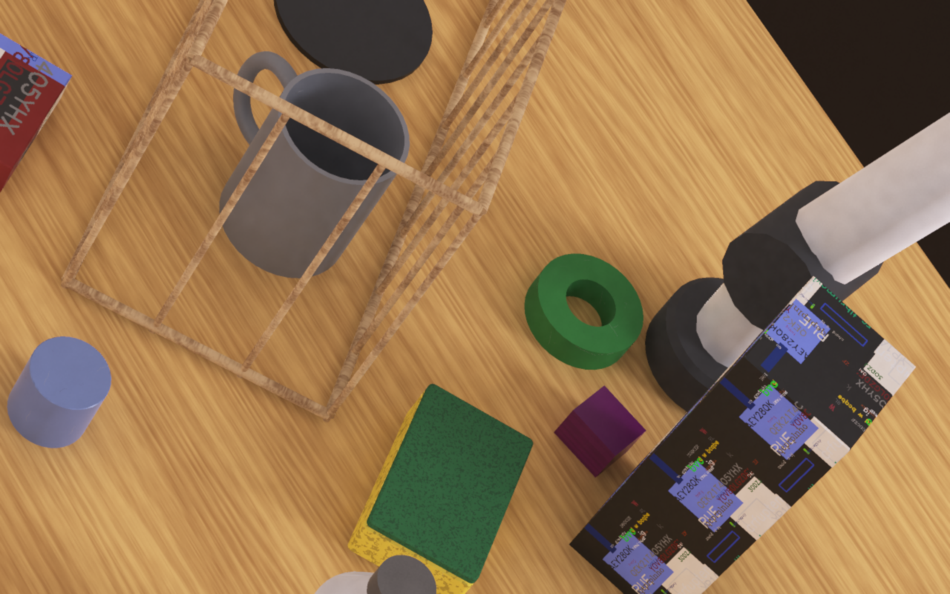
[INFO] Euclidean the spot at (x=447, y=184)–the cylinder at pixel (x=59, y=392) (m): 0.3
[INFO] Euclidean the spot at (x=618, y=272)–the sponge at pixel (x=442, y=490) (m): 0.2
[INFO] depth reading for the sponge at pixel (x=442, y=490) (m): 1.6
